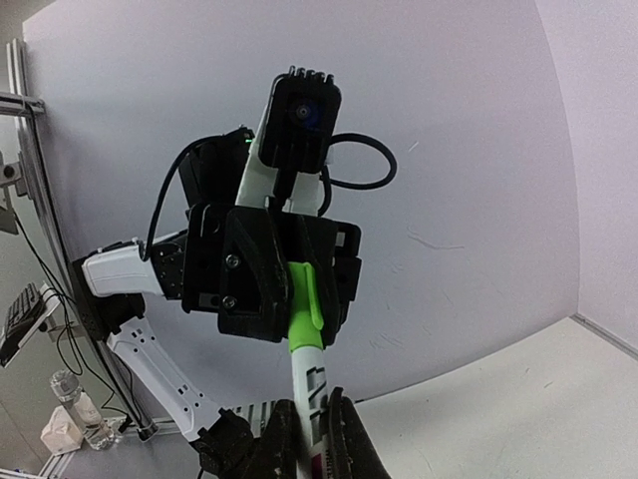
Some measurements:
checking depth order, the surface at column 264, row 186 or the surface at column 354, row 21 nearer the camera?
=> surface at column 264, row 186
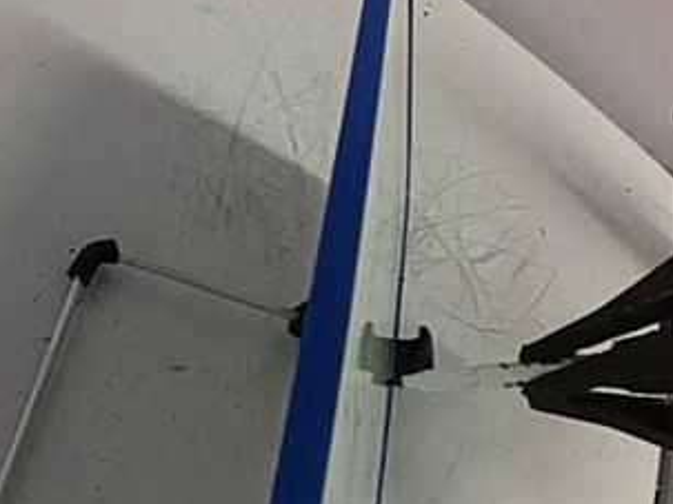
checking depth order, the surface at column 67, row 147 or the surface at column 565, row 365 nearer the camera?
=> surface at column 565, row 365
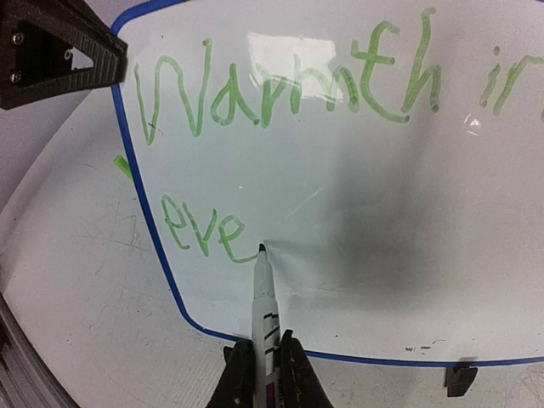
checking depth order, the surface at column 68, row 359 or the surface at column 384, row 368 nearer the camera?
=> surface at column 384, row 368
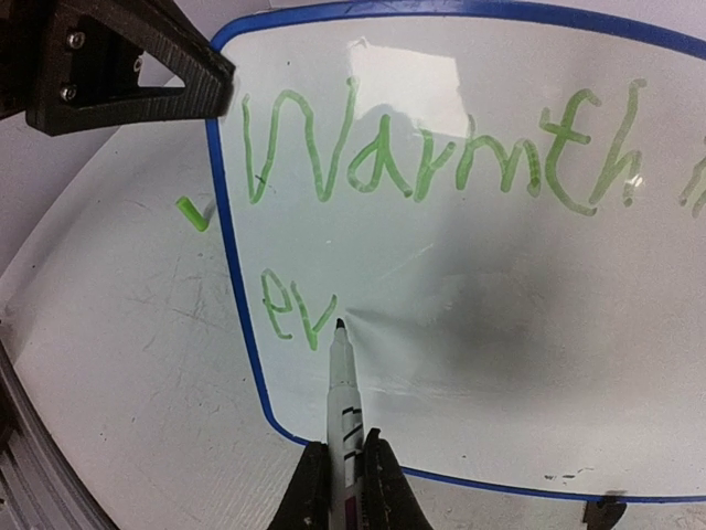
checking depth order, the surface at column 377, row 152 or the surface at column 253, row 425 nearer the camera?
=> surface at column 377, row 152
